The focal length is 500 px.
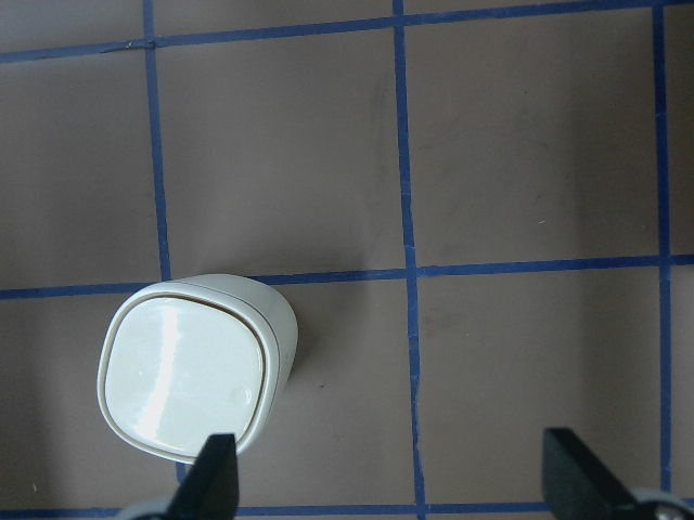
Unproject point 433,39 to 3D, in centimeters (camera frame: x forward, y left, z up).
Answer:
(46.7, -7.4, 20.3)

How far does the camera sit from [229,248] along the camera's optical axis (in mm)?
495

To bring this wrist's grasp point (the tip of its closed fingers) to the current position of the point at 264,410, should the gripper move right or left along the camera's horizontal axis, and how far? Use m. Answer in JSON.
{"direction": "left", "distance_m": 0.076}

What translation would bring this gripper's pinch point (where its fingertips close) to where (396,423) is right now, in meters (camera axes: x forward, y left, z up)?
(0.338, -0.032, -0.105)

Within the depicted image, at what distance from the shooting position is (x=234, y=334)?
0.360 m

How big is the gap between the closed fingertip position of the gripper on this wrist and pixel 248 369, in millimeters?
222

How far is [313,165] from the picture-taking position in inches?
19.03

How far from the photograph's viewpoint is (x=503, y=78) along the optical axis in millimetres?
465

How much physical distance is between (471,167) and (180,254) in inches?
11.65

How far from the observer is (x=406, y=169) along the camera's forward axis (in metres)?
0.478

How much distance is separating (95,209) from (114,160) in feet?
0.172

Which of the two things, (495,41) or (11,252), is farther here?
(11,252)

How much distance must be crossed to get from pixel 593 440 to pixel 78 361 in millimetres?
523

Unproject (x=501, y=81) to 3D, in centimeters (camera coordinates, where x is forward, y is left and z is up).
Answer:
(46.5, -13.8, 16.3)

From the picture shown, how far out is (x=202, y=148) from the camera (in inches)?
19.25

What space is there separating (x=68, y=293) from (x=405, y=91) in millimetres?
392

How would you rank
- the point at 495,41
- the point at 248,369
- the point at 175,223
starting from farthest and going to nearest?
the point at 175,223, the point at 495,41, the point at 248,369

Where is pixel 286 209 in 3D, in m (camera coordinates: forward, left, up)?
(0.488, 0.065, 0.046)

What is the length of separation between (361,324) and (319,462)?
0.485 feet

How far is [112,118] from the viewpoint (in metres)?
0.492

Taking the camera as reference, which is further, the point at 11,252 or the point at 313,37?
the point at 11,252

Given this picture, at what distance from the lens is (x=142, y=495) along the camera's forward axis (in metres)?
0.523

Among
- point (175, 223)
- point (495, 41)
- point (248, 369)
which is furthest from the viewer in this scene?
point (175, 223)

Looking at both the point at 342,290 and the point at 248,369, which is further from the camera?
the point at 342,290

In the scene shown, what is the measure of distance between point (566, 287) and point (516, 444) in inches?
6.36

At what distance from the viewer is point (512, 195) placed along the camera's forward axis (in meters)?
0.473

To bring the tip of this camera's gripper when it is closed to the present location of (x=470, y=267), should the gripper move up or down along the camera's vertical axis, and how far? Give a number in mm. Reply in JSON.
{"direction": "up", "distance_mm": 50}
